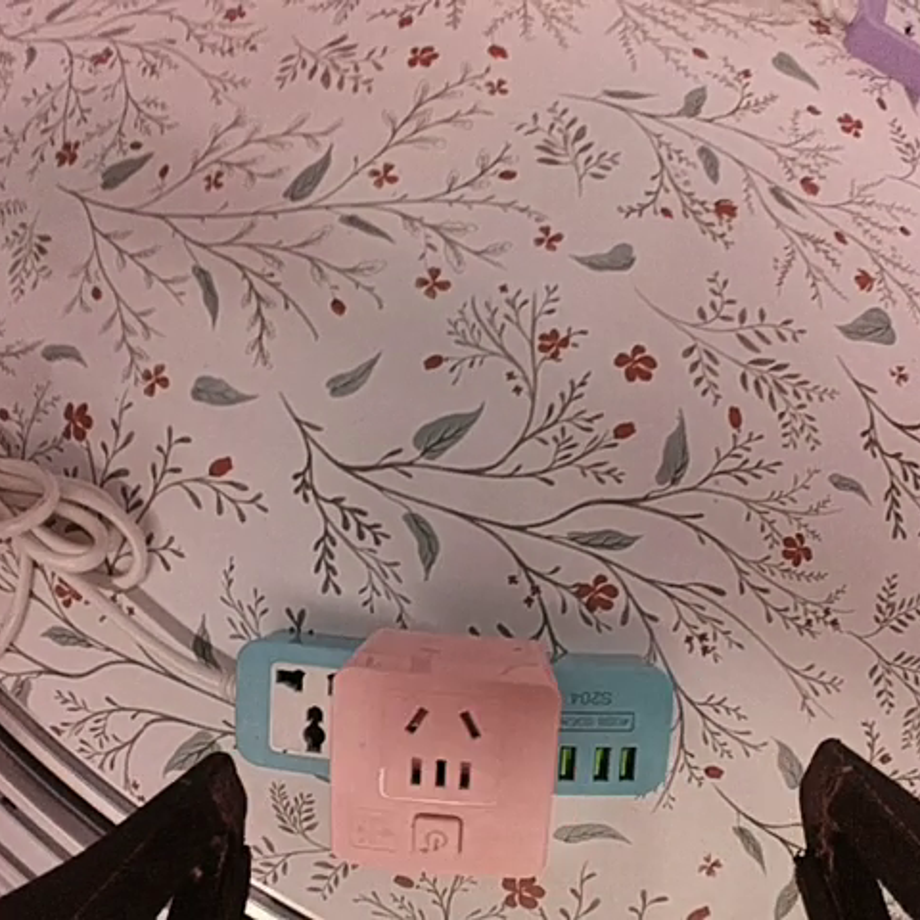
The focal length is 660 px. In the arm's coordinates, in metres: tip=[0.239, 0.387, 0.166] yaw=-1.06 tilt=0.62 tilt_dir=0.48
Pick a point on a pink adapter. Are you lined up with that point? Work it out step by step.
Pink adapter: pixel (445, 719)
Going straight down, the gripper lands at: (514, 712)
Error right in the picture ≈ -0.018 m
Error up in the picture ≈ -0.003 m
Picture right, in the arm's axes = (cos(yaw), sin(yaw)) = (cos(-1.06), sin(-1.06)) = (0.489, -0.872)
Picture up, in the arm's axes = (-sin(yaw), cos(yaw)) = (0.872, 0.489)
Move = error right * picture right + error up * picture up = -0.018 * (0.489, -0.872) + (-0.003) * (0.872, 0.489) = (-0.011, 0.014) m
Target = tip + move = (0.239, 0.387) + (-0.011, 0.014) = (0.228, 0.401) m
Length of the move = sqrt((-0.011)^2 + 0.014^2) = 0.018 m
Lined up (within 0.02 m)? 0.018 < 0.02, so yes
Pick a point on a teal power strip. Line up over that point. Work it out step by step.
Teal power strip: pixel (616, 729)
Going straight down, the gripper lands at: (514, 712)
Error right in the picture ≈ 0.037 m
Error up in the picture ≈ -0.022 m
Picture right, in the arm's axes = (cos(yaw), sin(yaw)) = (cos(-1.06), sin(-1.06)) = (0.489, -0.872)
Picture up, in the arm's axes = (-sin(yaw), cos(yaw)) = (0.872, 0.489)
Move = error right * picture right + error up * picture up = 0.037 * (0.489, -0.872) + (-0.022) * (0.872, 0.489) = (-0.001, -0.043) m
Target = tip + move = (0.239, 0.387) + (-0.001, -0.043) = (0.238, 0.344) m
Length of the move = sqrt((-0.001)^2 + (-0.043)^2) = 0.043 m
Lined up before moving (within 0.02 m)? 0.043 >= 0.02, so no
